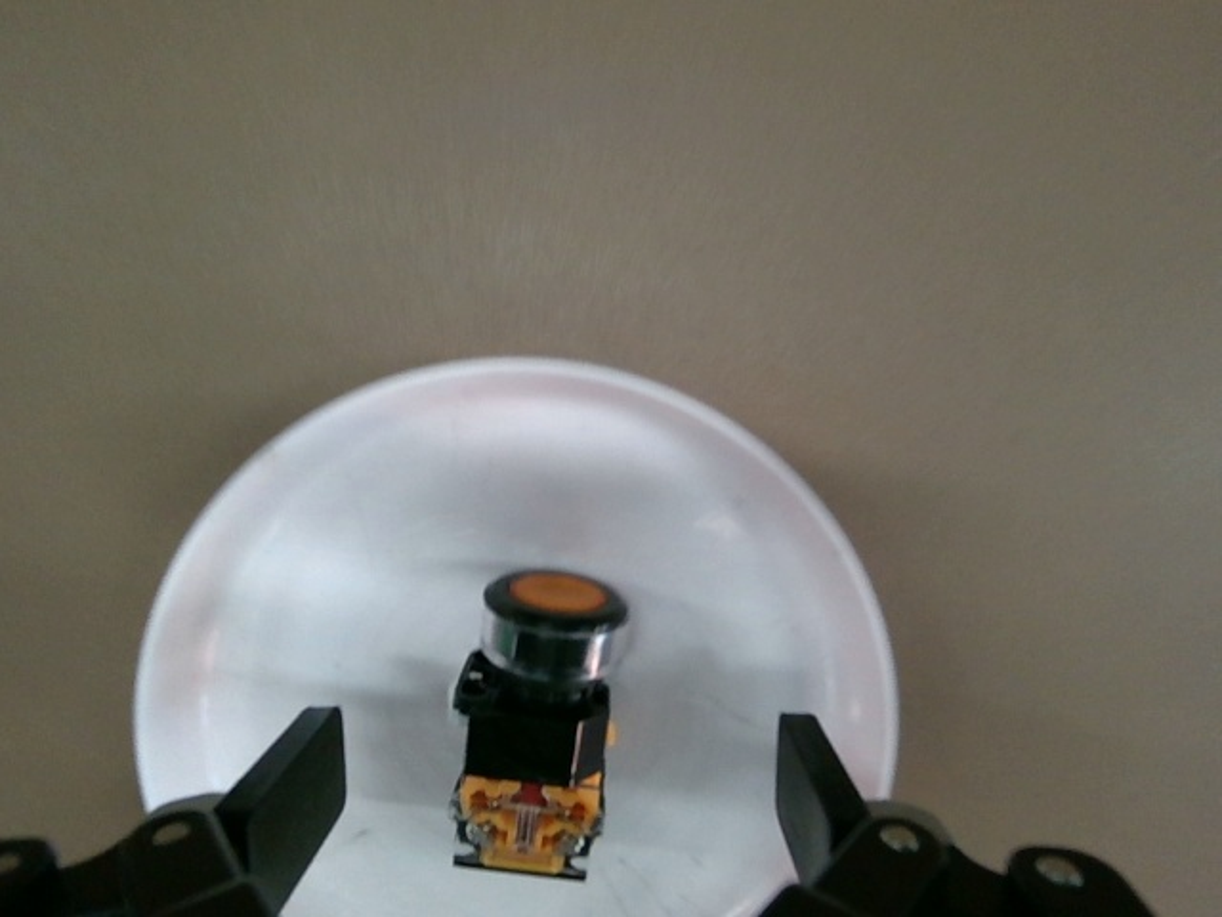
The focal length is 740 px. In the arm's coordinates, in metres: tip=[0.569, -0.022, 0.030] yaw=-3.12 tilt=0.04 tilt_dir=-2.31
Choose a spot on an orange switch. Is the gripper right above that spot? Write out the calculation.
Orange switch: at (539, 742)
Spot straight below the gripper: (568, 714)
Error right in the image: about -0.007 m
Error up in the image: about -0.006 m
Image right, in the arm's axes = (cos(yaw), sin(yaw)) = (cos(-3.12), sin(-3.12)) = (-1.000, -0.022)
Image up, in the arm's axes = (-sin(yaw), cos(yaw)) = (0.022, -1.000)
Move = error right * image right + error up * image up = -0.007 * (-1.000, -0.022) + (-0.006) * (0.022, -1.000) = (0.007, 0.006) m
New position = tip + move = (0.569, -0.022) + (0.007, 0.006) = (0.576, -0.016) m
Length of the move = sqrt(0.007^2 + 0.006^2) = 0.009 m
Lined up (within 0.02 m)? 0.009 < 0.02, so yes
